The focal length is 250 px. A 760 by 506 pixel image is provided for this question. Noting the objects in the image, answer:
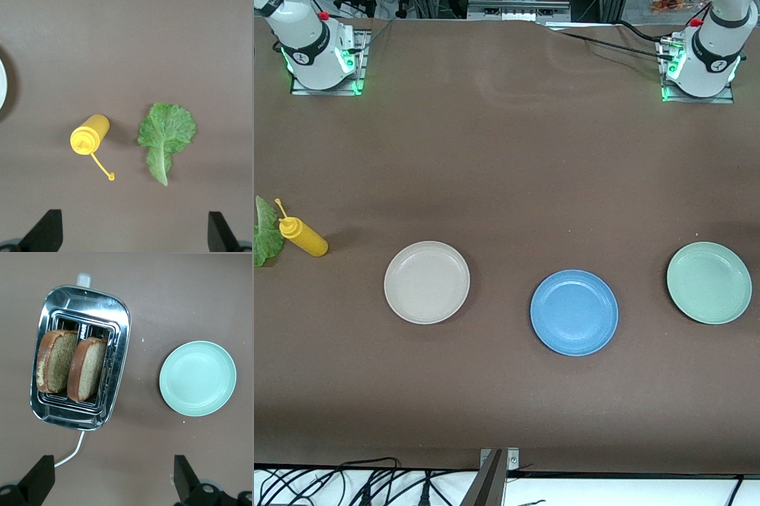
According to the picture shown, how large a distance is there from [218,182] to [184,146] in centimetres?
11.8

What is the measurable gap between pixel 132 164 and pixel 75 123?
0.152 meters

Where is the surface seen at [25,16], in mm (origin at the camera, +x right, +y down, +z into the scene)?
(-198, -218, 516)

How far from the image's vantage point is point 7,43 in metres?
0.532

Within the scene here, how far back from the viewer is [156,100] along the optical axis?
525 mm

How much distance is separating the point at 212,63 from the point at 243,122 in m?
0.144

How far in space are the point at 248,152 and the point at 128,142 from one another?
0.268 meters

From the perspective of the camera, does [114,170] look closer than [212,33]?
No

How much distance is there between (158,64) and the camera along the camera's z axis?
509mm

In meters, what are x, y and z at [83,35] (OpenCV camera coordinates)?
(-0.084, -0.183, 0.512)

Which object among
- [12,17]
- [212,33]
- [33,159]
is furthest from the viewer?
[33,159]

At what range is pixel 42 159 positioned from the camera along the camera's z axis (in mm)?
578

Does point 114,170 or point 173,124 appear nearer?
point 173,124

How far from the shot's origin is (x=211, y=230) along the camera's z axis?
0.138m

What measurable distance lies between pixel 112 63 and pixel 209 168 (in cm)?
31.2

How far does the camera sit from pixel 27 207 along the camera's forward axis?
0.608m

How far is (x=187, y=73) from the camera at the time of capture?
507 mm

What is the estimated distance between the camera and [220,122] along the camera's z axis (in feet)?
1.710

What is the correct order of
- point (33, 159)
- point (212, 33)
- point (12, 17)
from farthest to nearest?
point (33, 159), point (12, 17), point (212, 33)

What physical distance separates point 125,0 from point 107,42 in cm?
8.8

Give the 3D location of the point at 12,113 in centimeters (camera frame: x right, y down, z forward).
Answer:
(-24.1, -2.8, 56.2)

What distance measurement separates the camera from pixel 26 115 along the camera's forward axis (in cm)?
56.0

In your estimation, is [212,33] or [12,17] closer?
[212,33]
